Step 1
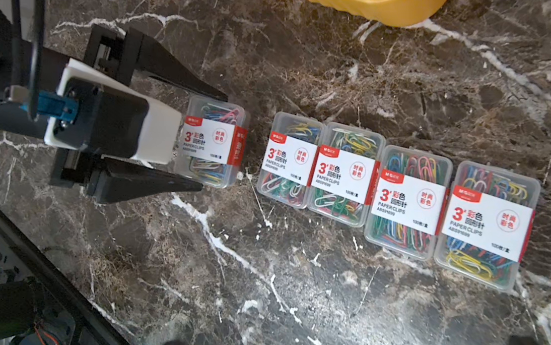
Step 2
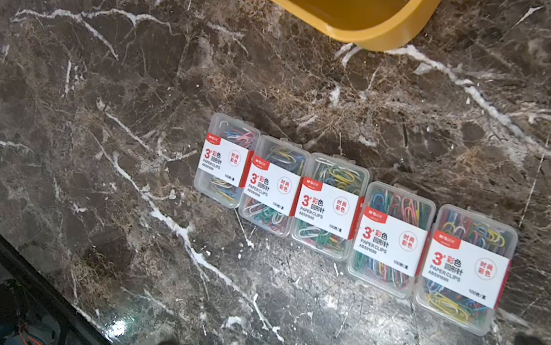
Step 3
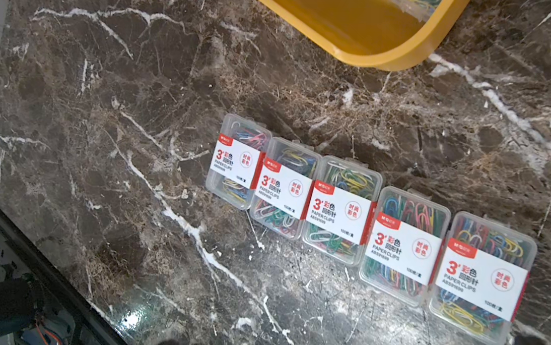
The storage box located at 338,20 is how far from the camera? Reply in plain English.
In this image, the depth of the storage box located at 338,20 is roughly 273 mm.
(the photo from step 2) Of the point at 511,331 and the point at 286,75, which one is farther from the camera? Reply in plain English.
Comparing the point at 286,75 with the point at 511,331, the object at greater depth is the point at 286,75.
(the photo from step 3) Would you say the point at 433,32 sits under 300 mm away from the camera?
yes
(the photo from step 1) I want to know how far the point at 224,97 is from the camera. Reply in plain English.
From where the picture was taken, the point at 224,97 is about 310 mm away.
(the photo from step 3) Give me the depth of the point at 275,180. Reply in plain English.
Measured from the camera, the point at 275,180 is 286 mm away.
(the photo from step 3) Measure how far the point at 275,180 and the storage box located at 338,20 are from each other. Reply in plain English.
The vector from the point at 275,180 to the storage box located at 338,20 has a length of 134 mm.
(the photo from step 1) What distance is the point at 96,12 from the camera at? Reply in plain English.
Relative to the camera, the point at 96,12 sits at a depth of 526 mm.
